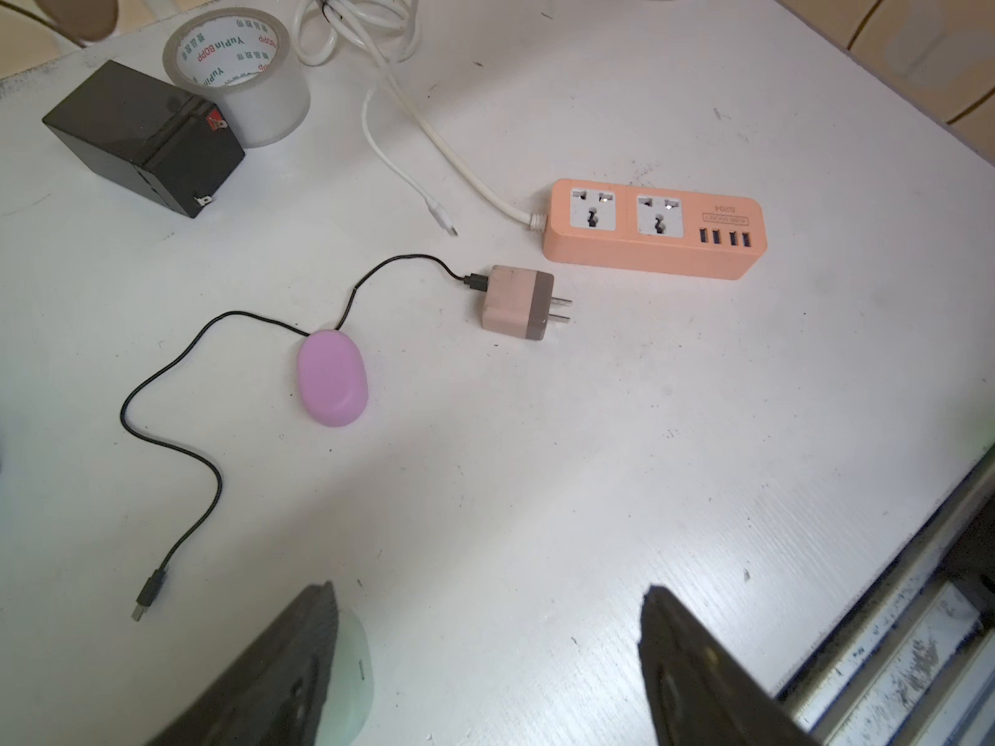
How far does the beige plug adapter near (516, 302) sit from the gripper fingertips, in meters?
Around 0.211 meters to the beige plug adapter near (516, 302).

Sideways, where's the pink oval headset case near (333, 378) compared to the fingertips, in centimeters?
9.6 centimeters to the left to line up with the pink oval headset case near (333, 378).

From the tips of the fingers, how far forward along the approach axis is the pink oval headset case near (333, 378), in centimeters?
Around 16.8 centimeters to go.

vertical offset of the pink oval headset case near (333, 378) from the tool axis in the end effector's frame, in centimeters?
For the arm to point straight at the pink oval headset case near (333, 378), its up/down shift in gripper coordinates is 3.3 centimeters down.

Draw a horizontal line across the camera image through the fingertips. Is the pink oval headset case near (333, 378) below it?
No.

